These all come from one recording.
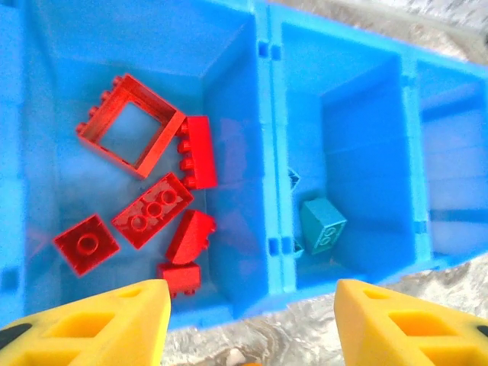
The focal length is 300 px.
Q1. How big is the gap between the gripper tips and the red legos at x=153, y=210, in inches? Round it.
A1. My estimate: 7 in.

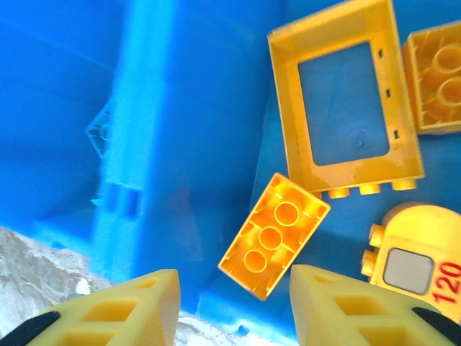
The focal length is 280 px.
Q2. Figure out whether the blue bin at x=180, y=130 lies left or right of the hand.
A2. Confirmed: left.

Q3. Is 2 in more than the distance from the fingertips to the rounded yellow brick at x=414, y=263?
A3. nope

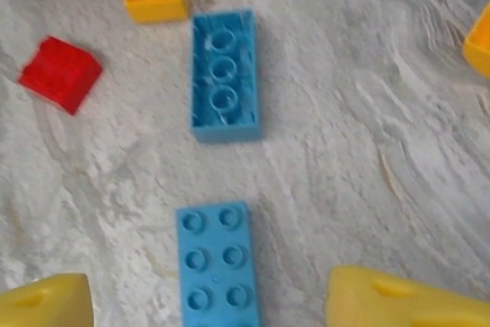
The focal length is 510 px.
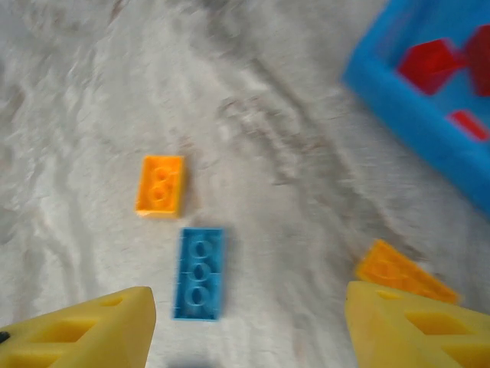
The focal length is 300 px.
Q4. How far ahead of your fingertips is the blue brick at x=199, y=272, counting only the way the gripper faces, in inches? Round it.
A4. About 4 in.

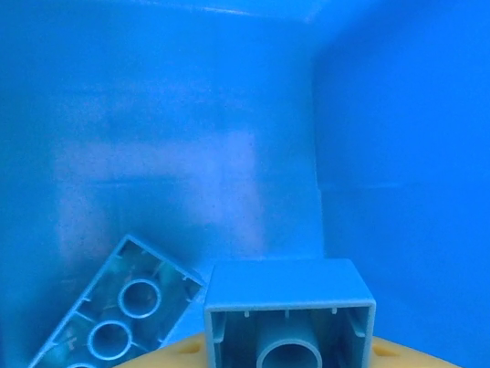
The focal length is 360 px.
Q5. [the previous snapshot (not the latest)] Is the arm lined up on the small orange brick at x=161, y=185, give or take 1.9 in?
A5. nope

